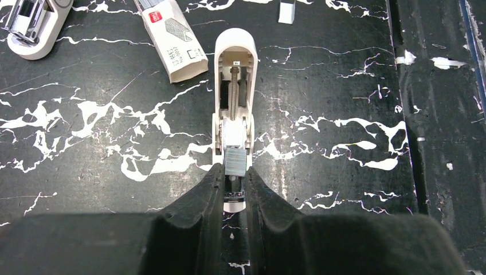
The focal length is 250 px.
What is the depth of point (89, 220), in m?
0.033
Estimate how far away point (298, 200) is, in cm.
17.6
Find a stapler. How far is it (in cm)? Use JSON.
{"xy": [235, 50], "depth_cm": 12.1}
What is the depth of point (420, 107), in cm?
20.3
